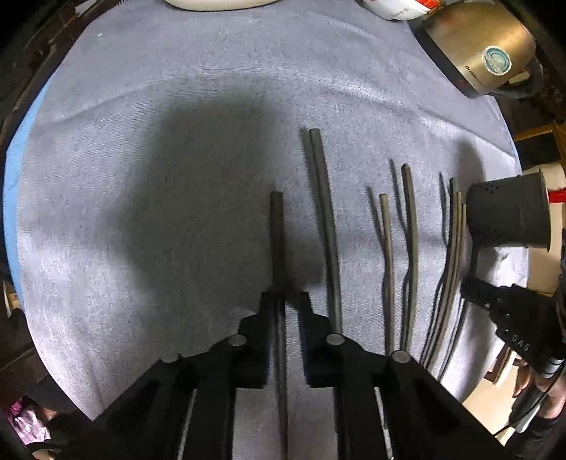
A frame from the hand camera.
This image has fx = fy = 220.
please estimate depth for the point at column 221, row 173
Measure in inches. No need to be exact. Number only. 4
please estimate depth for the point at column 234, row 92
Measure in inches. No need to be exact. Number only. 4
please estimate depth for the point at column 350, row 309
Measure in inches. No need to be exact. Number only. 5
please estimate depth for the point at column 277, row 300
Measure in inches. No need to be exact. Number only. 4
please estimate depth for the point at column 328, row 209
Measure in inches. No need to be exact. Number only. 5
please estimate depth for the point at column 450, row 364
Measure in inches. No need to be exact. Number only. 6
